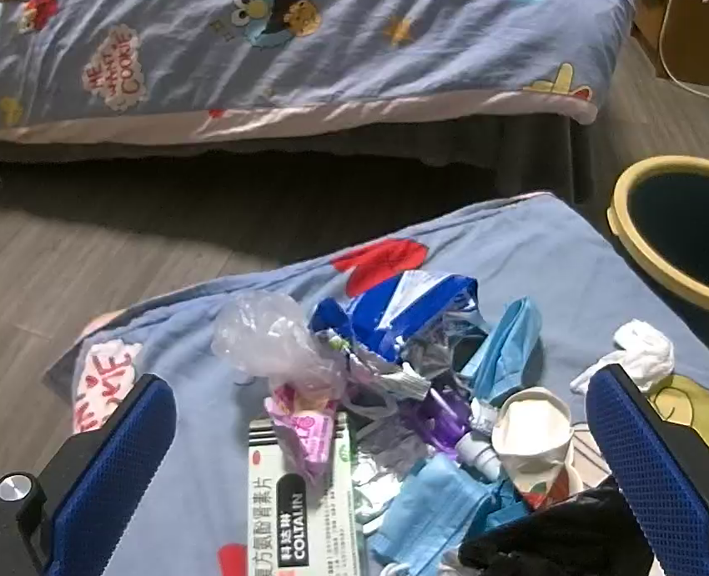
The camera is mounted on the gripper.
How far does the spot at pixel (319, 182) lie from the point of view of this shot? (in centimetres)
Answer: 100.0 cm
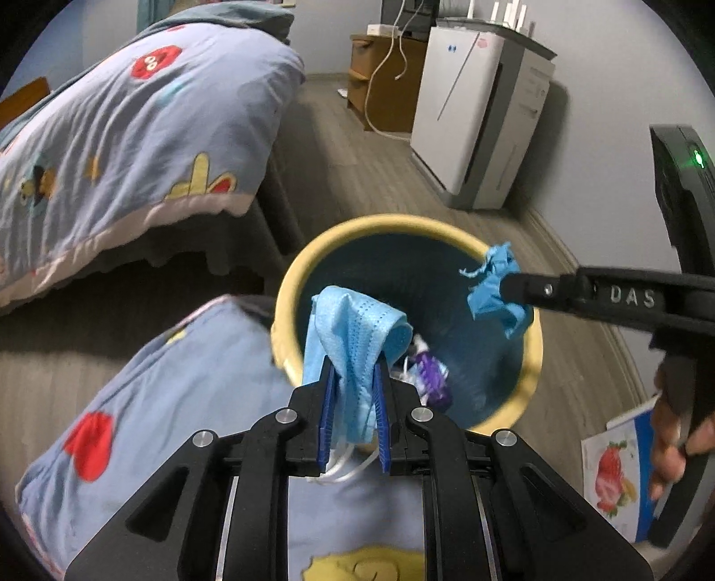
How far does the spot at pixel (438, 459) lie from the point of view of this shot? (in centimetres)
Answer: 5.5 cm
